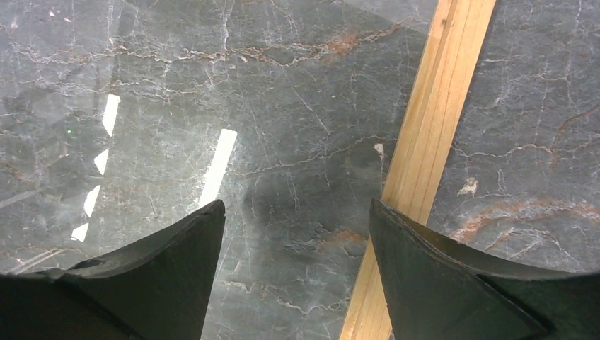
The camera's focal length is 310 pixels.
Prompt: Okay, pixel <475, 119> versus pixel <185, 166>: which one's closer to the camera?
Response: pixel <475, 119>

Prompt: Say the depth of pixel <455, 58>. (in cm)
Response: 14.5

Prompt: how far apart pixel <260, 290> and pixel <540, 59>
(in cm)
Response: 18.2

